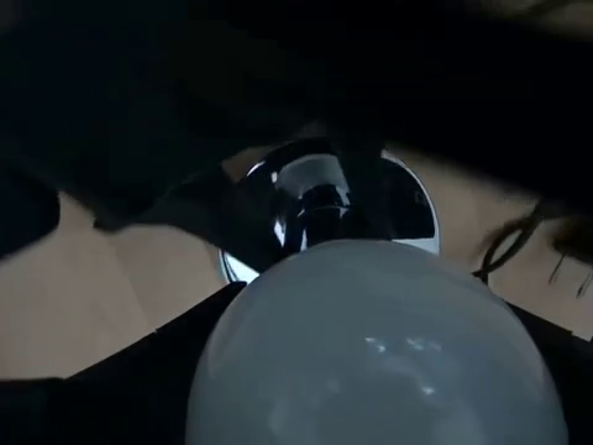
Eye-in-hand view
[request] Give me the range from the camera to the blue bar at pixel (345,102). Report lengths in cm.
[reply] blue bar not found
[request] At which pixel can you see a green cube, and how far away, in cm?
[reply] not visible
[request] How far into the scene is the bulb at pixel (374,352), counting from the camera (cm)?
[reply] 5.7 cm
